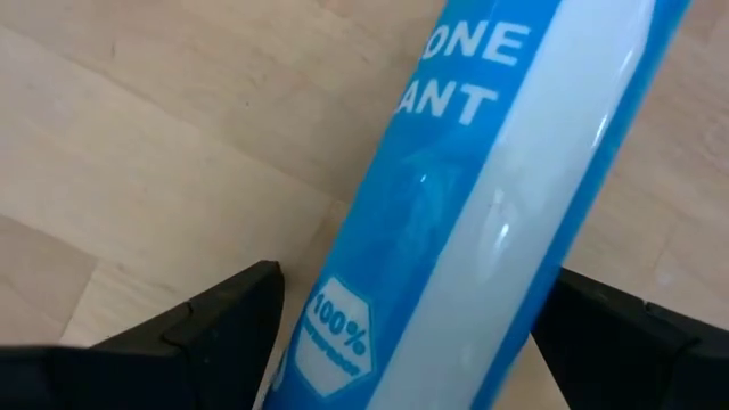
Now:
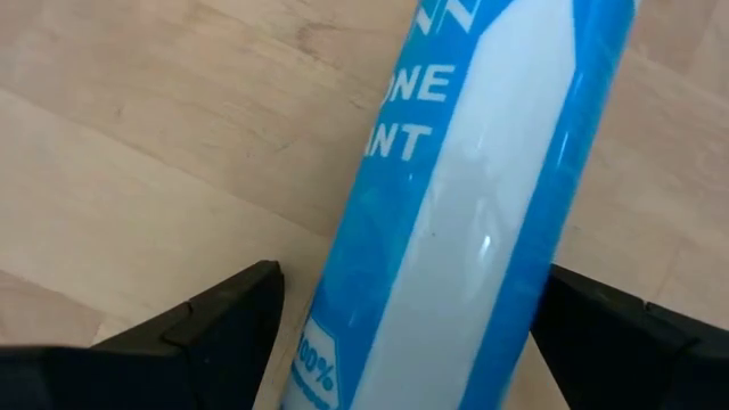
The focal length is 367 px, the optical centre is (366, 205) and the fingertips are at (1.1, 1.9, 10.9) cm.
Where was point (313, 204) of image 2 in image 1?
[313, 159]
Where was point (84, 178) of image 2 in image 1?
[80, 119]
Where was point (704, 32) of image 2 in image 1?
out of view
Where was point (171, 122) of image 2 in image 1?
[167, 64]
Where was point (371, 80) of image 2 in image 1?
[378, 30]
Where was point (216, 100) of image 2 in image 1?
[216, 44]
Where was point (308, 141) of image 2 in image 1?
[309, 92]
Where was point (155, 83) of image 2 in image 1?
[153, 23]
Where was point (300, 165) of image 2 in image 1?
[301, 117]
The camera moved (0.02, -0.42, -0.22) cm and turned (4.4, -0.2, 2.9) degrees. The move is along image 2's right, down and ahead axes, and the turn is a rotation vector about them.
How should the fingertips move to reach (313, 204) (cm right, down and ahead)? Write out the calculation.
Same point in image 1: (313, 159)
Lens distortion: small
Corrected for the turn = (313, 159) rotated by (-4.4, 0.2, -2.9) degrees = (313, 190)
Disparity in y = 190 - 204 = -14 px
Pixels from centre = 190 - 205 = -15 px
Depth = (focal length · move down - pixels from centre · move ahead) / disparity = (367 · (-0.42) - (-15) · (-0.22)) / (-14) = (-154.14 - 3.3) / (-14) = -157.44 / (-14) = 11.2 cm
Right of the camera = (x - centre x) · depth / focal length = (313 - 366) · 11.2 / 367 = -1.6 cm
Down from the camera = (y - centre y) · depth / focal length = (204 - 205) · 11.2 / 367 = 0.0 cm
From the fingertips = (right, down, depth) - fingertips = (-1.6, 0.0, 11.2) - (1.1, 1.9, 10.9) = (-2.7, -1.9, 0.3) cm
Is that point where the fingertips would close? maybe
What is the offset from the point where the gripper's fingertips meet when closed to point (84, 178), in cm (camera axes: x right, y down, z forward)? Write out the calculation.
Same point in image 1: (80, 119)
Lens distortion: small
Corrected for the turn = (80, 119) rotated by (-4.4, 0.2, -2.9) degrees = (83, 163)
Disparity in y = 163 - 178 = -15 px
Pixels from centre = 163 - 205 = -42 px
Depth = (focal length · move down - pixels from centre · move ahead) / disparity = (367 · (-0.42) - (-42) · (-0.22)) / (-15) = (-154.14 - 9.24) / (-15) = -163.38 / (-15) = 10.9 cm
Right of the camera = (x - centre x) · depth / focal length = (84 - 366) · 10.9 / 367 = -8.4 cm
Down from the camera = (y - centre y) · depth / focal length = (178 - 205) · 10.9 / 367 = -0.8 cm
From the fingertips = (right, down, depth) - fingertips = (-8.4, -0.8, 10.9) - (1.1, 1.9, 10.9) = (-9.5, -2.7, 0.0) cm
Is that point where the fingertips would close? no
